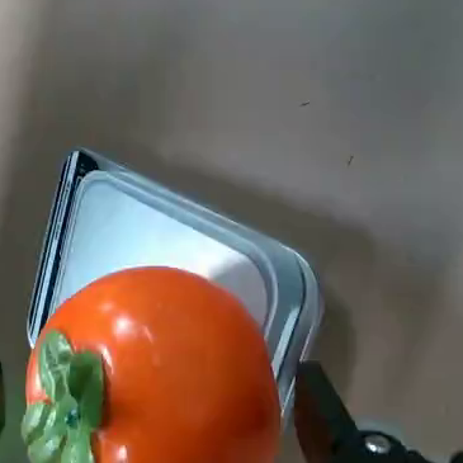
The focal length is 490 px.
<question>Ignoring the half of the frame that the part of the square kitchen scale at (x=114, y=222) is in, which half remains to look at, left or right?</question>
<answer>Right.</answer>
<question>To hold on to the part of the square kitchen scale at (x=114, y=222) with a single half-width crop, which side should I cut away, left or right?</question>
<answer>Right.</answer>
